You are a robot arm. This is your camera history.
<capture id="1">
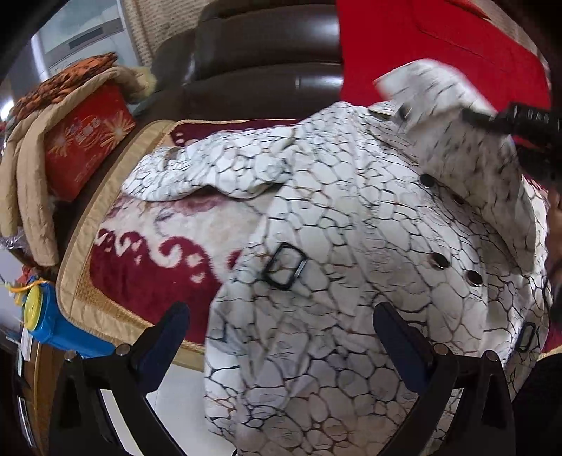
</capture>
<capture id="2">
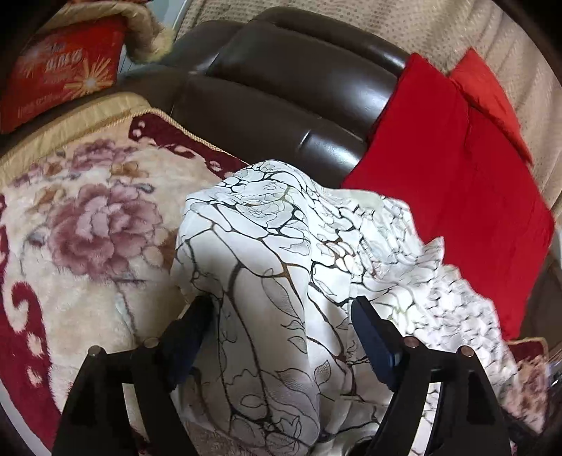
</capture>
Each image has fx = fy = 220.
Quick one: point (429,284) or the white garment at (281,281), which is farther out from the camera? That would be point (429,284).
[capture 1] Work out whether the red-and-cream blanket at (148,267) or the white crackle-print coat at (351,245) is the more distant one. Looks like the red-and-cream blanket.
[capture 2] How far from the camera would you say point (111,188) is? Around 18.7 centimetres.
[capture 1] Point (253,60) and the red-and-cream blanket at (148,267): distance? Somewhere around 59.2 centimetres.
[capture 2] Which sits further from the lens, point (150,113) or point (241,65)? Point (241,65).
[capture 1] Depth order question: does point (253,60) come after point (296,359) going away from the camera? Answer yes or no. Yes.
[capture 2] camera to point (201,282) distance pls The depth is 10.5 centimetres.
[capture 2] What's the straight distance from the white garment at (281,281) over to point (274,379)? It comes to 4.6 centimetres.
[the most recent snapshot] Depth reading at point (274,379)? It's about 7.8 centimetres away.
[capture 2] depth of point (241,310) Depth: 9.3 centimetres.
